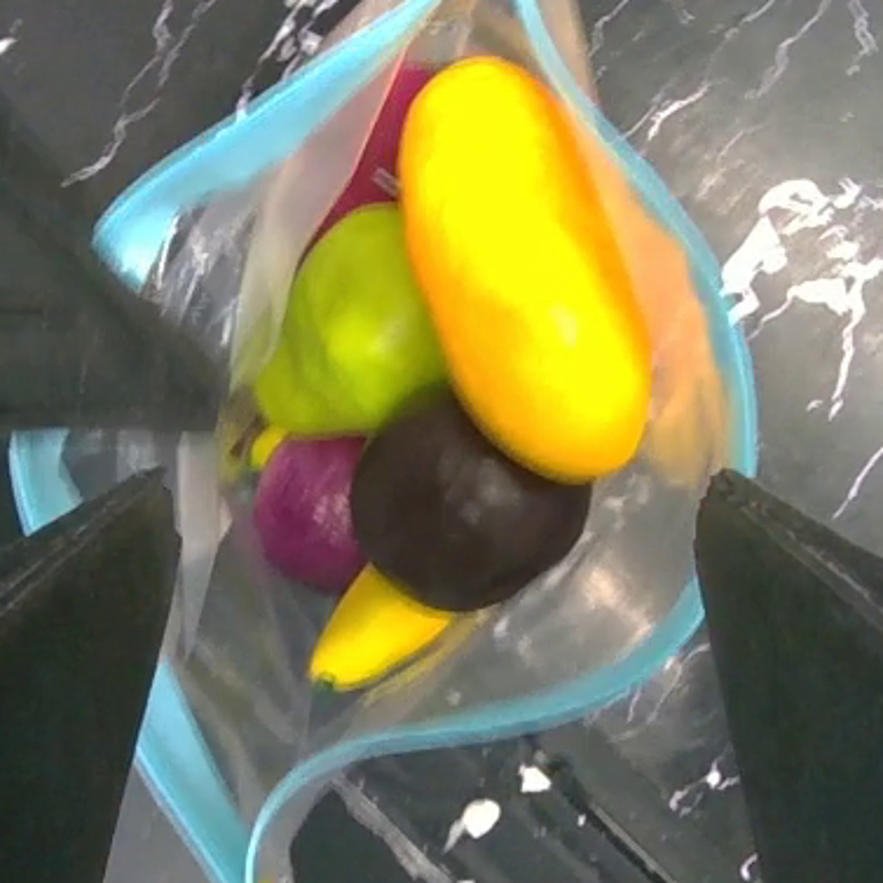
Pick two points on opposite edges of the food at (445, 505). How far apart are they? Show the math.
True span ≈ 5.9 cm
Edge pixels: (363, 452), (545, 570)
Apparent span = √((545 − 363)² + (570 − 452)²) = 217 px
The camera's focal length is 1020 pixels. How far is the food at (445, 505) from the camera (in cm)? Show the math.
Depth = focal length × true span ÷ apparent span = 1020 × 5.9 ÷ 217 = 27.7 cm
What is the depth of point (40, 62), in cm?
44.3
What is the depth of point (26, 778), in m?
0.095
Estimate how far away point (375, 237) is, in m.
0.304
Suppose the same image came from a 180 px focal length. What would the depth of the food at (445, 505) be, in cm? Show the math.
Depth = focal length × true span ÷ apparent span = 180 × 5.9 ÷ 217 = 4.9 cm
